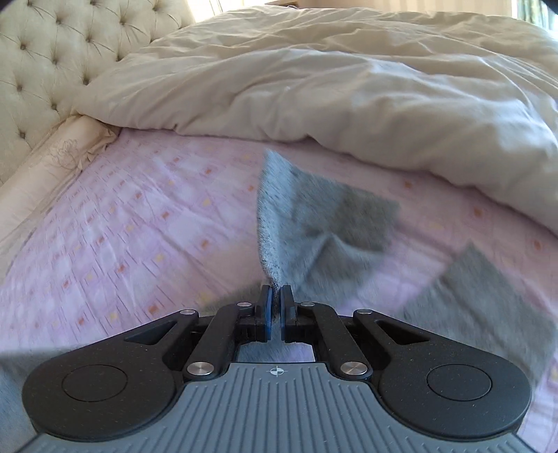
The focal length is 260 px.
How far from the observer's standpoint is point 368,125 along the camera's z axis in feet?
0.775

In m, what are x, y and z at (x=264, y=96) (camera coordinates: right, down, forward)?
(-0.018, -0.183, 0.315)

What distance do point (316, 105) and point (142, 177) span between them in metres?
0.281

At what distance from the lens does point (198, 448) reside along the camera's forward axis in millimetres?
33

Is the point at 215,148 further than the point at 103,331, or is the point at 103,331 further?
the point at 215,148

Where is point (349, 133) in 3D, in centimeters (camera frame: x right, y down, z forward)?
(7.6, -10.6, 25.5)

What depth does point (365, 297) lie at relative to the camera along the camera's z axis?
0.580 ft

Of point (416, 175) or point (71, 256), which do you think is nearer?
point (416, 175)

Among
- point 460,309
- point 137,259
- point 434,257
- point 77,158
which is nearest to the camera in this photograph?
point 460,309

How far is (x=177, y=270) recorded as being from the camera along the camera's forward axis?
0.779ft

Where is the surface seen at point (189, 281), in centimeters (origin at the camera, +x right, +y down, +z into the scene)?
(-8.1, 4.5, 22.7)

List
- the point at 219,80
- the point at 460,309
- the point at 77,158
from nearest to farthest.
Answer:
the point at 460,309, the point at 219,80, the point at 77,158

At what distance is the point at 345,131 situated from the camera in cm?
25.7

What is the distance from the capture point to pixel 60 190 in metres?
0.454

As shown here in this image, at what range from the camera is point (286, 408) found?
4.5 centimetres

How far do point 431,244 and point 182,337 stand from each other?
19.9cm

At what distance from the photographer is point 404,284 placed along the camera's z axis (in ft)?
0.579

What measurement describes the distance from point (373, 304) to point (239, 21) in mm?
891

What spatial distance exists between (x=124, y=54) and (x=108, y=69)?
27.4 centimetres

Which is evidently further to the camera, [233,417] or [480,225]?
[480,225]

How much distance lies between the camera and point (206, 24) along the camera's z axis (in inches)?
24.22

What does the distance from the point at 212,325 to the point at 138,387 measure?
0.034m

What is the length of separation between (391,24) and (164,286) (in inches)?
25.31
